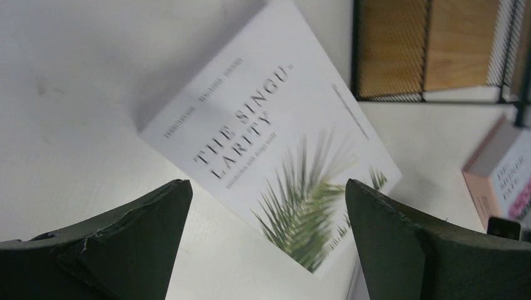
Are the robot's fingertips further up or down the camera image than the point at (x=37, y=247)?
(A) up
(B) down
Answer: (A)
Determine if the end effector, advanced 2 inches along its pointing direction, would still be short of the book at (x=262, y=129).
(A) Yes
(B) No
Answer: (A)
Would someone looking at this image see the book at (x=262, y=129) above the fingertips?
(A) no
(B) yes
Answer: (B)
